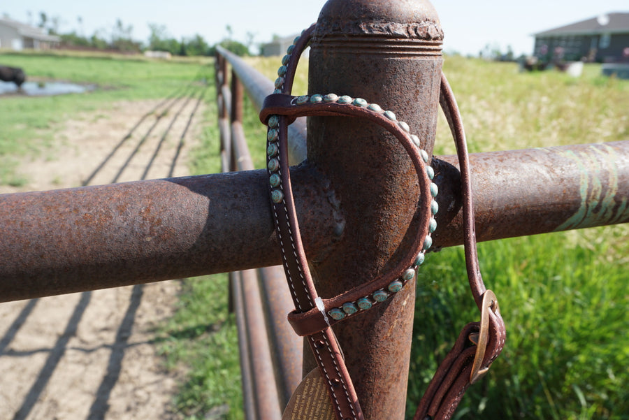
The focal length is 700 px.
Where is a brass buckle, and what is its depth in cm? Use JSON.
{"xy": [483, 335], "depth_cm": 38.9}
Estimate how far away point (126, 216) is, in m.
0.369
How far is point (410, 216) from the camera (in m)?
0.394
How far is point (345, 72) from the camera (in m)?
0.383
